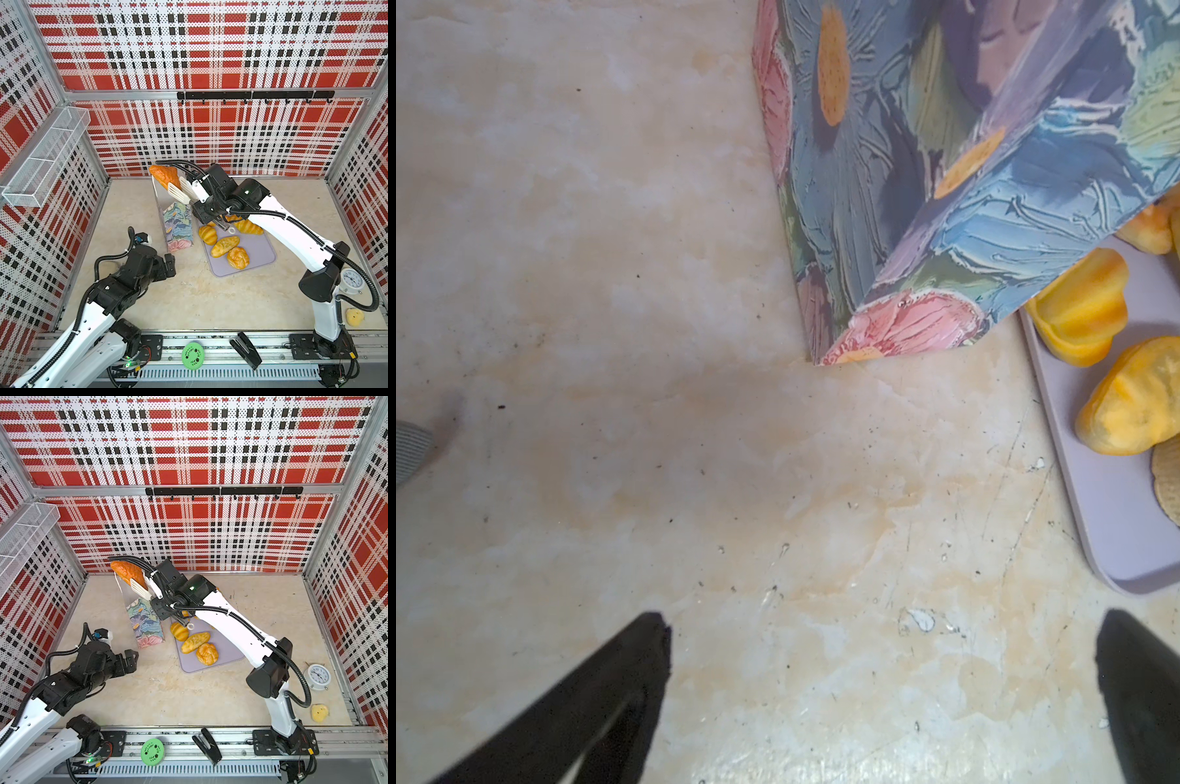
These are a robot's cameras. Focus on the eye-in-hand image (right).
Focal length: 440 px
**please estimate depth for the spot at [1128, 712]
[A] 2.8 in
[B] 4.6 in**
[A]

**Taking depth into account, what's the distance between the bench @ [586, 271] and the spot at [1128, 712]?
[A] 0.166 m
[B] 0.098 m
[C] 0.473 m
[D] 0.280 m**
[D]

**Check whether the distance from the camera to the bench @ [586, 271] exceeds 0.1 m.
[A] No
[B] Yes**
[B]

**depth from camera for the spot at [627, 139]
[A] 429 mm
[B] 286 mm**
[B]

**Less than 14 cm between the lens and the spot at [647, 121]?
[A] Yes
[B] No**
[B]

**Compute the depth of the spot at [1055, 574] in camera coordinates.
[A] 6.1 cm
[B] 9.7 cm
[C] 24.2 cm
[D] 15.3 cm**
[C]

